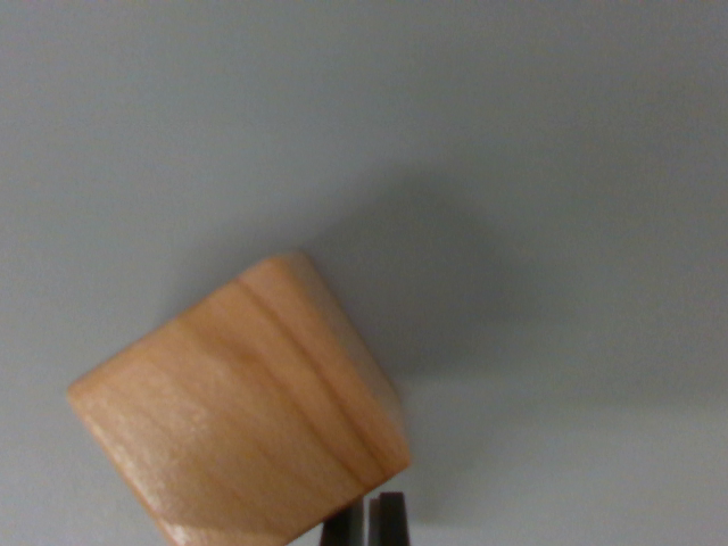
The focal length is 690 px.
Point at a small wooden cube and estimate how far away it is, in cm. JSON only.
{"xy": [246, 420], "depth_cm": 12.1}
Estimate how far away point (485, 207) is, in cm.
15.9
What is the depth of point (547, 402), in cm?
16.4
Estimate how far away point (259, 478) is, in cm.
12.2
